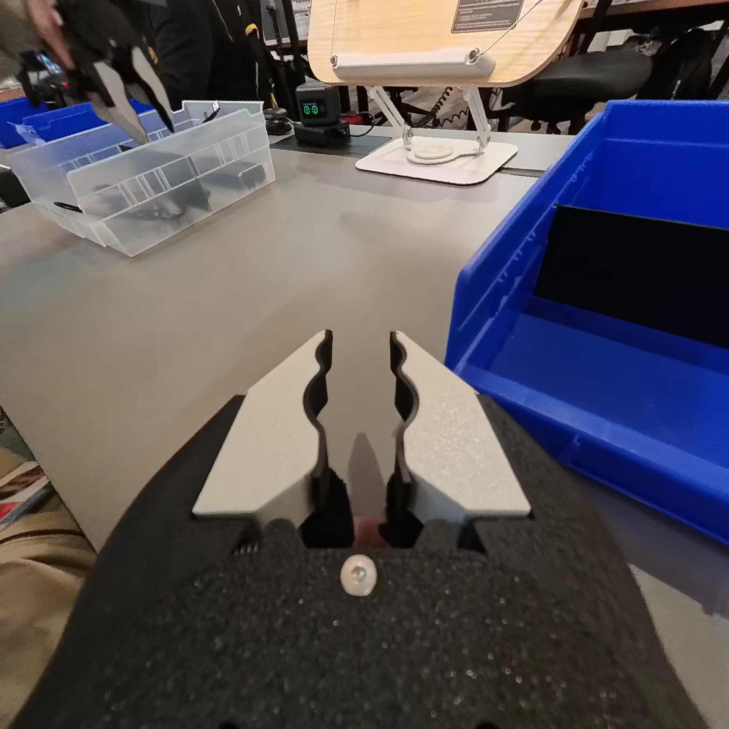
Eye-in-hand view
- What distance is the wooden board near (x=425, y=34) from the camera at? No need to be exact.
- 0.35 meters
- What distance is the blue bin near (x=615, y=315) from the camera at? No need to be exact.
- 0.23 meters
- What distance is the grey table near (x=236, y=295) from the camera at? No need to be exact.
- 0.32 meters
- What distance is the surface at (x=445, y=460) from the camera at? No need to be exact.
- 0.07 meters
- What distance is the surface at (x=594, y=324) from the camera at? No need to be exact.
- 0.23 meters
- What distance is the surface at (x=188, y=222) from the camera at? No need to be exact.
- 0.44 meters
